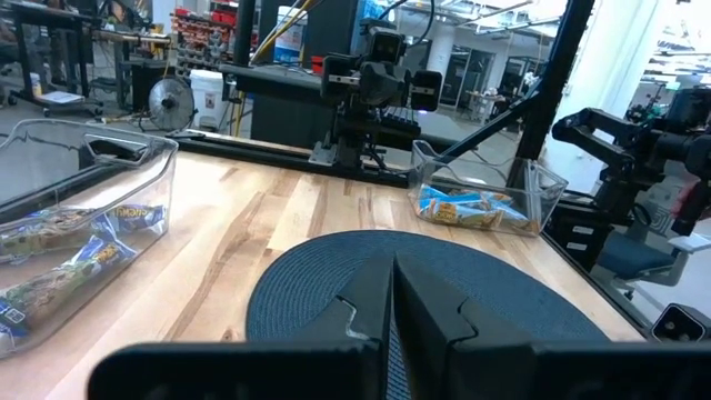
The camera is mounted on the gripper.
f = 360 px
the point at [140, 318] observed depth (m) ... 0.38
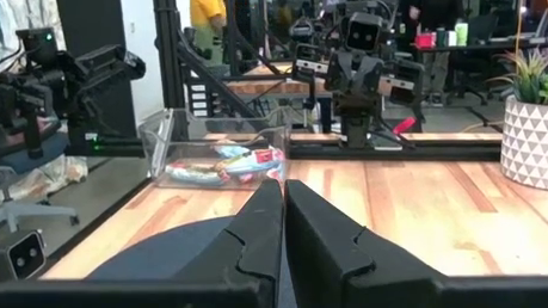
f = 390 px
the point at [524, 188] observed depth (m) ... 0.61
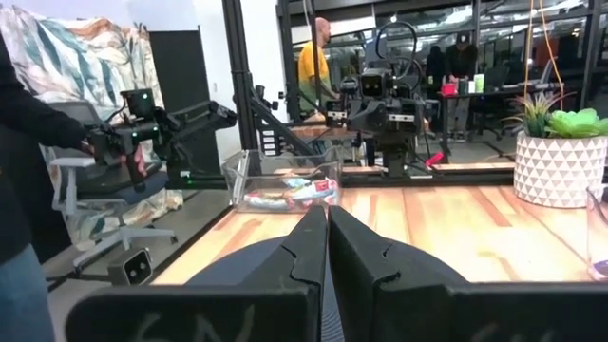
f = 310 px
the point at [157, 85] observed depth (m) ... 3.08
